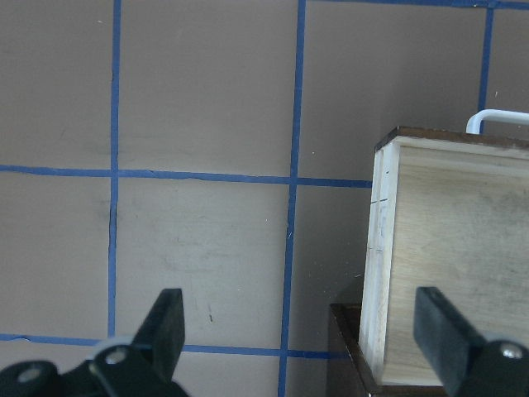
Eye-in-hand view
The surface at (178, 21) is 0.000 metres above the table.
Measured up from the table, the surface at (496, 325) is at 0.125 metres.
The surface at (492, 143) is 0.163 metres above the table.
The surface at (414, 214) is 0.107 metres above the table.
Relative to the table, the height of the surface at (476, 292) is 0.120 metres.
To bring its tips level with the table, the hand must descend 0.359 metres.
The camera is 0.515 metres above the table.
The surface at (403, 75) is 0.000 metres above the table.
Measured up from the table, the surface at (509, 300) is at 0.121 metres.
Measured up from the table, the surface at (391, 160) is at 0.147 metres.
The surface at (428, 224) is 0.109 metres above the table.
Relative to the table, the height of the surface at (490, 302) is 0.122 metres.
